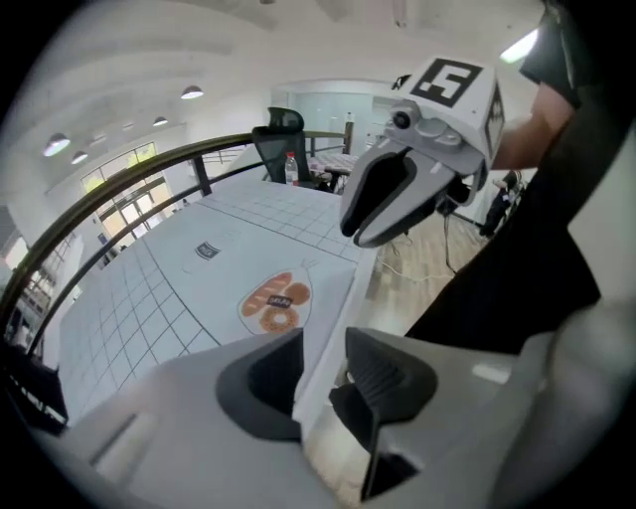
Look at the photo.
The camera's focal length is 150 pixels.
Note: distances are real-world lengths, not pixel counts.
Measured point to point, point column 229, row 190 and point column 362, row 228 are 81 cm apart.
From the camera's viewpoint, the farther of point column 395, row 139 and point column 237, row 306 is point column 237, row 306.
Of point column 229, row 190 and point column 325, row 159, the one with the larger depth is point column 325, row 159.
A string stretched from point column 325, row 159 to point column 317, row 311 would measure 165 cm.
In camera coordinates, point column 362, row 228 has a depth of 13 cm.
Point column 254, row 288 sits 29 cm from the camera.
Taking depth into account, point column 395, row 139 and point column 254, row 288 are 33 cm apart.
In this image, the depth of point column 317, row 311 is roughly 27 cm.
